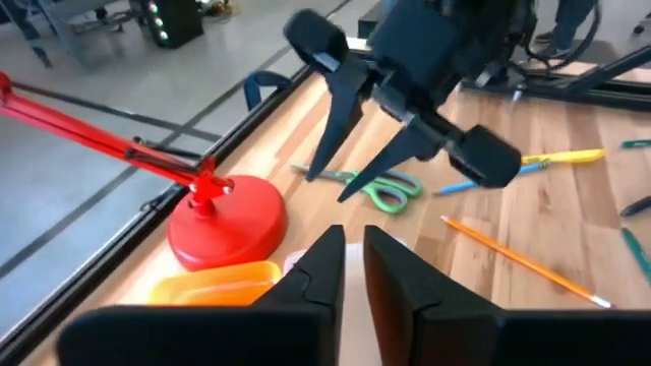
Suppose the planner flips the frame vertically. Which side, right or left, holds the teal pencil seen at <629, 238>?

right

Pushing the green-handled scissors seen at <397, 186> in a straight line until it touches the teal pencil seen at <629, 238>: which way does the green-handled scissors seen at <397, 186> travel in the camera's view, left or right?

right

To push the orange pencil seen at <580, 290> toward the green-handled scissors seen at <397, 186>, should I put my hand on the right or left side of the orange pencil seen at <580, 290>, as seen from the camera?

right

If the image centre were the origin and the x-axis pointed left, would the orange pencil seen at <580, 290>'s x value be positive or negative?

negative

